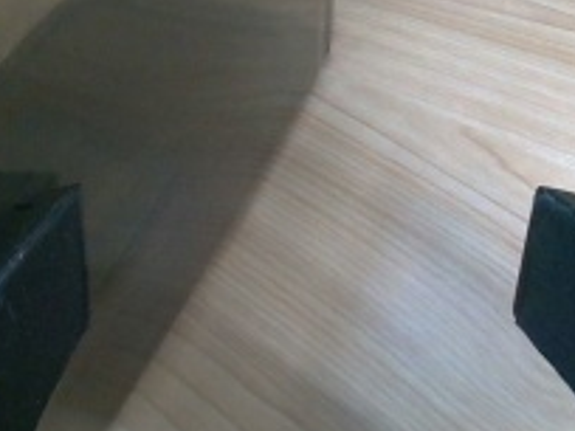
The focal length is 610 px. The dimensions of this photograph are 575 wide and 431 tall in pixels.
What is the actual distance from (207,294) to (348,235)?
0.04 m

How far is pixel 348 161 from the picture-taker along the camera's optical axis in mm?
187

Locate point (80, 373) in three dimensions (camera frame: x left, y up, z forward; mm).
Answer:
(56, -42, 162)

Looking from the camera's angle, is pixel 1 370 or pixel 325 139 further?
pixel 325 139

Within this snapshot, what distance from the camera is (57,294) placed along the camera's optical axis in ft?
0.27

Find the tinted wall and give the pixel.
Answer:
(111, 40)

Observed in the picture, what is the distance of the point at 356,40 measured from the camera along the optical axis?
8.45 inches

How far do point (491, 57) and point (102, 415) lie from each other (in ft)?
0.52

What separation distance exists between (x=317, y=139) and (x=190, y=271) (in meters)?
0.06

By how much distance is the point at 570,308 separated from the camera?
0.304ft

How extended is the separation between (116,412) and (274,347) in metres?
0.04

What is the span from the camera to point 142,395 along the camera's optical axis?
0.16m

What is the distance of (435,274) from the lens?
0.541 feet

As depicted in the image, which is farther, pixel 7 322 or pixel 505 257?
pixel 505 257

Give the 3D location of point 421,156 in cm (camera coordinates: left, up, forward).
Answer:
(-3.9, 1.8, 18.5)

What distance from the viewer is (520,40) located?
0.20 metres

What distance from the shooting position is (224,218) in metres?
0.18

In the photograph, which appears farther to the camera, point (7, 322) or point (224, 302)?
point (224, 302)
